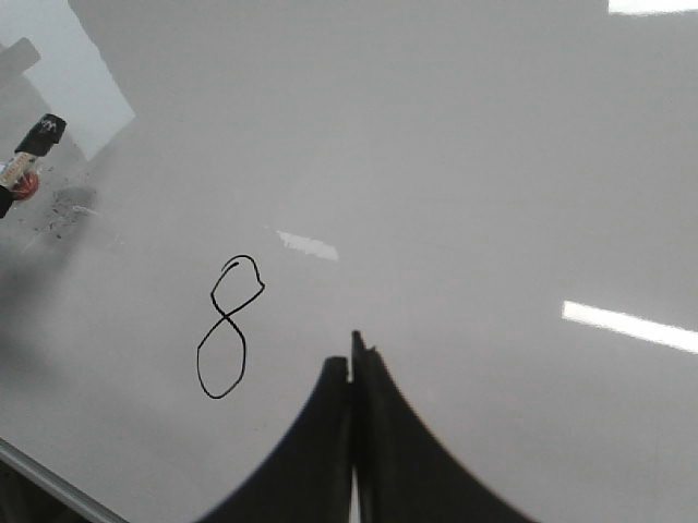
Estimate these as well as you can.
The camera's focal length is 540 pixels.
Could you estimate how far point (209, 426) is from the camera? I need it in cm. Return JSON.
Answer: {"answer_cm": 45.7}
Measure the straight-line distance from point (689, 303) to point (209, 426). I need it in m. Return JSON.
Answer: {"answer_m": 0.366}
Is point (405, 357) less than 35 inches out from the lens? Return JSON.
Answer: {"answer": true}
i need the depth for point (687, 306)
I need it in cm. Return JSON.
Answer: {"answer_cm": 32.5}
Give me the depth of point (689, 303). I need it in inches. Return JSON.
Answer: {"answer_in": 12.8}
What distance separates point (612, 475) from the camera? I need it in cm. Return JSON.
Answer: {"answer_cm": 32.2}
